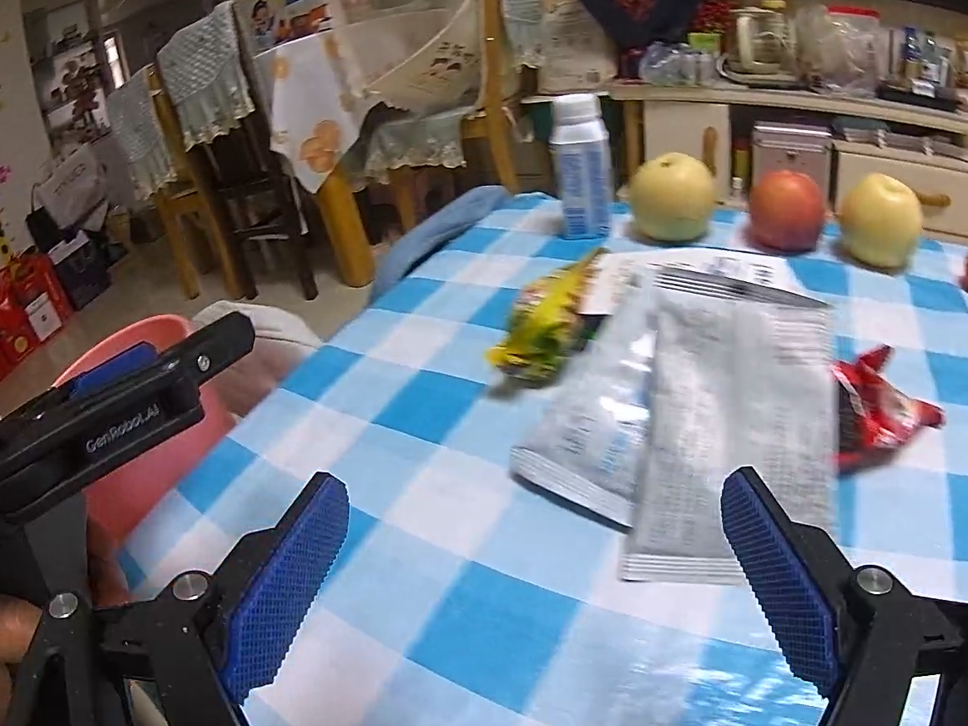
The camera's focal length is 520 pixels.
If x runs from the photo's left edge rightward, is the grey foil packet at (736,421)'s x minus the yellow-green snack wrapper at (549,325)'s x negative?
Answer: no
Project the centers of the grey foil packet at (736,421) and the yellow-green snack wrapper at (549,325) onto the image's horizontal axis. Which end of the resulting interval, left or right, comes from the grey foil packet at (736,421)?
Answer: right
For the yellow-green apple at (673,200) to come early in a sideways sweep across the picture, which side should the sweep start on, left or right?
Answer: right
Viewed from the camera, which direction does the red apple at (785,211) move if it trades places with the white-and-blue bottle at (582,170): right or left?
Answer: left
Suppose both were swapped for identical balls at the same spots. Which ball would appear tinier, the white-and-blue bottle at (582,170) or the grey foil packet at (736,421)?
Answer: the white-and-blue bottle
